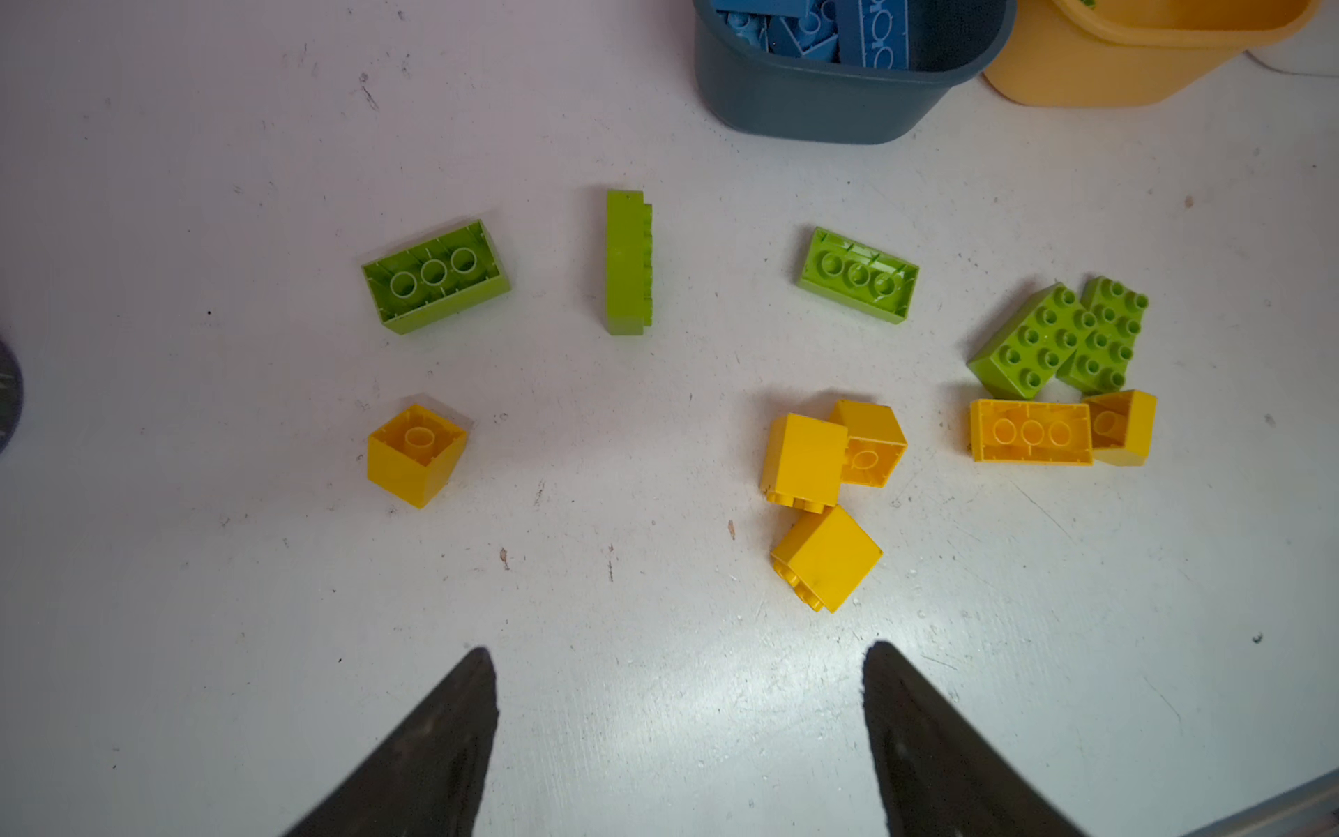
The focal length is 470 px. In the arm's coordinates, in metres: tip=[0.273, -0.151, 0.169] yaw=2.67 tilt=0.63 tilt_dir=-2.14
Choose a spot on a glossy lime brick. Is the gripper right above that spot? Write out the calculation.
Glossy lime brick: at (1020, 358)
Where the gripper would land: (646, 563)
Offset right in the picture ≈ 0.204 m
Offset up in the picture ≈ 0.102 m
Picture right, in the arm's axes = (cos(yaw), sin(yaw)) = (cos(2.67), sin(2.67)) = (-0.891, 0.454)
Picture up, in the arm's axes = (-sin(yaw), cos(yaw)) = (-0.454, -0.891)
Move = offset right * picture right + offset up * picture up = 0.204 * (-0.891, 0.454) + 0.102 * (-0.454, -0.891) = (-0.228, 0.002) m
New position = tip + move = (0.273, -0.151) + (-0.228, 0.002) = (0.045, -0.149) m
Distance to move = sqrt((-0.228)^2 + 0.002^2) = 0.228 m
Lined up (within 0.02 m)? 0.228 >= 0.02, so no
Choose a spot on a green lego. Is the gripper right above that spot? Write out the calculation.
Green lego: at (439, 277)
Where the gripper would land: (646, 563)
Offset right in the picture ≈ -0.113 m
Offset up in the picture ≈ 0.143 m
Picture right, in the arm's axes = (cos(yaw), sin(yaw)) = (cos(2.67), sin(2.67)) = (-0.891, 0.454)
Picture up, in the arm's axes = (-sin(yaw), cos(yaw)) = (-0.454, -0.891)
Move = offset right * picture right + offset up * picture up = -0.113 * (-0.891, 0.454) + 0.143 * (-0.454, -0.891) = (0.036, -0.179) m
New position = tip + move = (0.273, -0.151) + (0.036, -0.179) = (0.309, -0.330) m
Distance to move = sqrt(0.036^2 + (-0.179)^2) = 0.183 m
Lined up (within 0.02 m)? 0.183 >= 0.02, so no
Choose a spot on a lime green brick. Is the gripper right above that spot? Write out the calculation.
Lime green brick: at (630, 210)
Where the gripper would land: (646, 563)
Offset right in the picture ≈ -0.011 m
Offset up in the picture ≈ 0.169 m
Picture right, in the arm's axes = (cos(yaw), sin(yaw)) = (cos(2.67), sin(2.67)) = (-0.891, 0.454)
Picture up, in the arm's axes = (-sin(yaw), cos(yaw)) = (-0.454, -0.891)
Move = offset right * picture right + offset up * picture up = -0.011 * (-0.891, 0.454) + 0.169 * (-0.454, -0.891) = (-0.067, -0.156) m
New position = tip + move = (0.273, -0.151) + (-0.067, -0.156) = (0.206, -0.307) m
Distance to move = sqrt((-0.067)^2 + (-0.156)^2) = 0.170 m
Lined up (within 0.02 m)? 0.170 >= 0.02, so no
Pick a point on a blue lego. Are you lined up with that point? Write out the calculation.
Blue lego: at (862, 30)
Where the gripper would land: (646, 563)
Offset right in the picture ≈ 0.113 m
Offset up in the picture ≈ 0.264 m
Picture right, in the arm's axes = (cos(yaw), sin(yaw)) = (cos(2.67), sin(2.67)) = (-0.891, 0.454)
Picture up, in the arm's axes = (-sin(yaw), cos(yaw)) = (-0.454, -0.891)
Move = offset right * picture right + offset up * picture up = 0.113 * (-0.891, 0.454) + 0.264 * (-0.454, -0.891) = (-0.221, -0.184) m
New position = tip + move = (0.273, -0.151) + (-0.221, -0.184) = (0.052, -0.335) m
Distance to move = sqrt((-0.221)^2 + (-0.184)^2) = 0.288 m
Lined up (within 0.02 m)? 0.288 >= 0.02, so no
